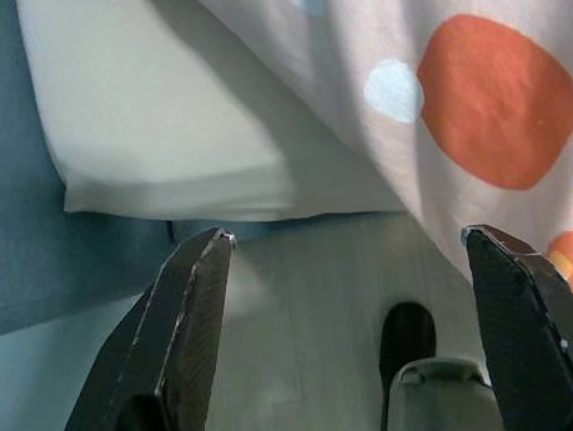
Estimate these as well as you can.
Operator: Quick one: depth of pixel (514, 215)?
Robot: 17.5 cm
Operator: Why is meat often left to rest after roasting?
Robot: Resting helps the meat hold on to its juices when it is cut.
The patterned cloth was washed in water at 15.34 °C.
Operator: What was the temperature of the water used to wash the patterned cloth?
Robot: 15.34 °C
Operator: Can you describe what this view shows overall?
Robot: Two dark gripper fingers reach in from the bottom, facing a plain off-white padded item and a pale cloth with colourful spots. A blue surface is on the left. Below is a pale floor, with a black rounded object and a greyish item near the bottom.
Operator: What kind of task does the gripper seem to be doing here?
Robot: Handling bedding or fabric
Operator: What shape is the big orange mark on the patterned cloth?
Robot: Round, like a circle
